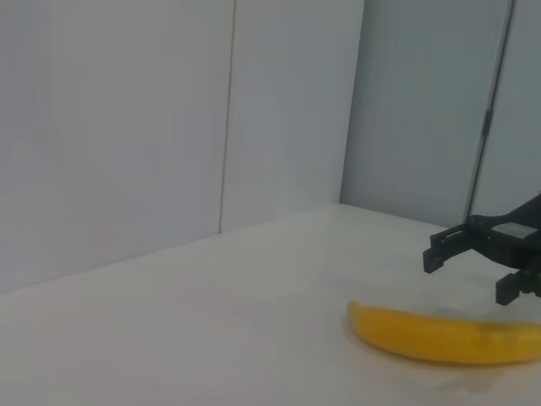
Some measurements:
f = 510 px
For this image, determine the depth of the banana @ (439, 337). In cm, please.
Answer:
43.9 centimetres
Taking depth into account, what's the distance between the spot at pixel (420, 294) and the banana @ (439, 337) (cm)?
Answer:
14.8 centimetres
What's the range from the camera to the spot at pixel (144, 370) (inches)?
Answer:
15.2 inches
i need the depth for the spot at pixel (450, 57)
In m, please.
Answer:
0.959 metres
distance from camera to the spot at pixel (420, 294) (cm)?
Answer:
58.3 centimetres
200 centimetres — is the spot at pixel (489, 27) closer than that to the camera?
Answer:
yes
